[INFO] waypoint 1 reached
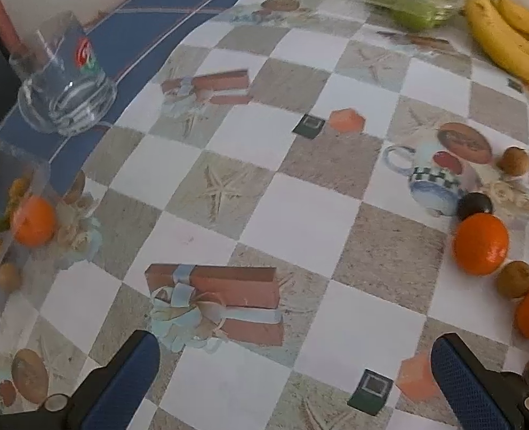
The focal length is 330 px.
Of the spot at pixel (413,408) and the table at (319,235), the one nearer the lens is the spot at pixel (413,408).
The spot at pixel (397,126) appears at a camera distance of 25.2 cm.
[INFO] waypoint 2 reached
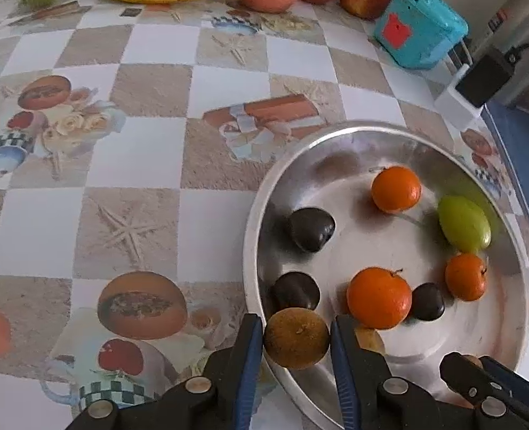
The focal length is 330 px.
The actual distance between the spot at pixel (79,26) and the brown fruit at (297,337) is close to 35.0 cm.
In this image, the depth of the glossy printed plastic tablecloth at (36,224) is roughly 17.8 cm.
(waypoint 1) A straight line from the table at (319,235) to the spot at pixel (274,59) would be 19.3 cm long.
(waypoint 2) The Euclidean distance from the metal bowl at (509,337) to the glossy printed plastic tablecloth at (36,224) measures 35.5 cm.
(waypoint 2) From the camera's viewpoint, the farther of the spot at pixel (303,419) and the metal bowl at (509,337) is the metal bowl at (509,337).
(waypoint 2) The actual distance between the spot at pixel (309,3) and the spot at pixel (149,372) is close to 43.6 cm.
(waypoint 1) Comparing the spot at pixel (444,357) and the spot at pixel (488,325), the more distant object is the spot at pixel (488,325).
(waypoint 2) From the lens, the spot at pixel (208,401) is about 7.0 cm away.
